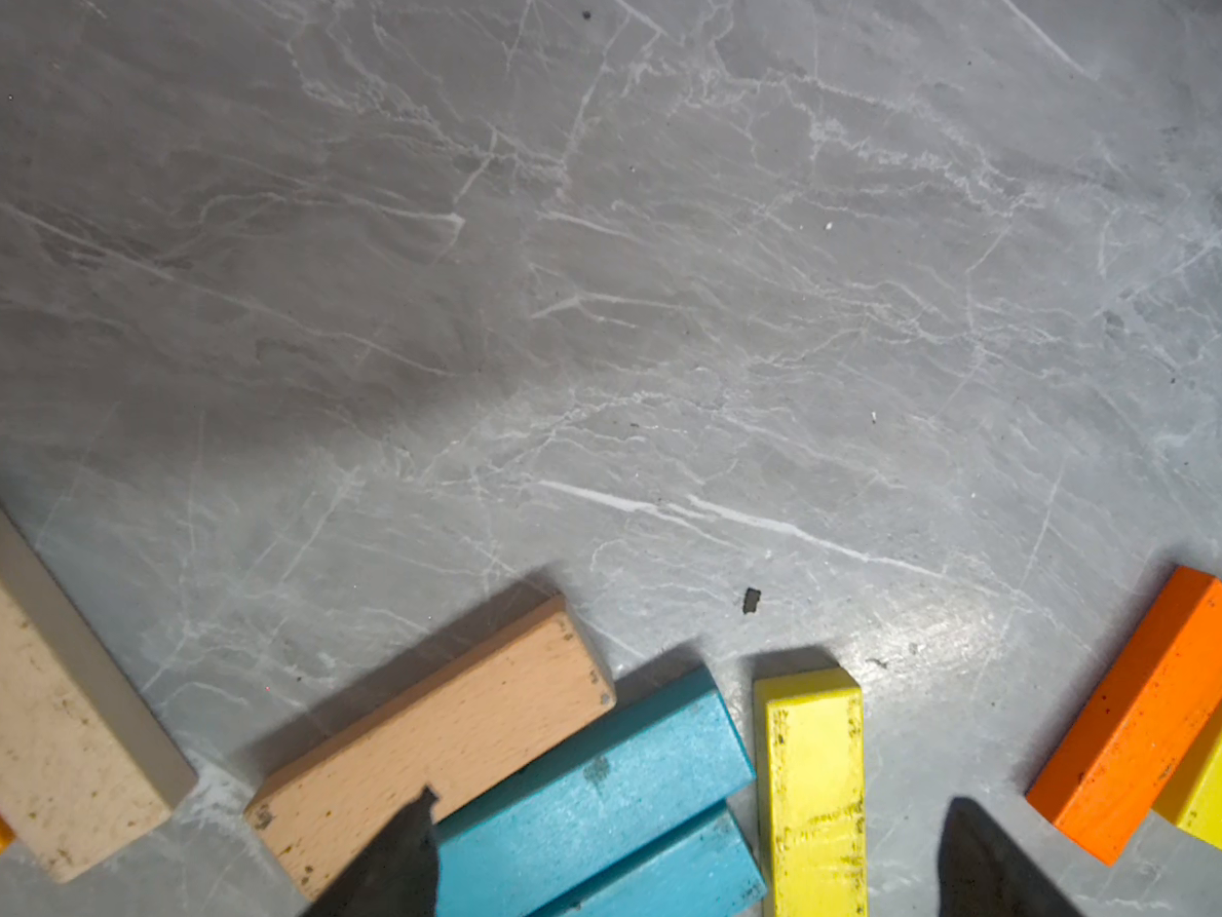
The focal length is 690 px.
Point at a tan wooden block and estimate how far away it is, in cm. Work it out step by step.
Position in the image: (434, 750)
Edge pixels: (395, 696), (465, 805)
Span in the image = √((465 - 395)² + (805 - 696)²) = 130 px
Real span ≈ 3.2 cm
Distance from the camera = focal length · real span / span in the image = 690 · 3.2 / 130 = 17.0 cm
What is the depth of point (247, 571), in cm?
17.4
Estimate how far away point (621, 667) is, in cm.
19.6
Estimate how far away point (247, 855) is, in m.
0.18
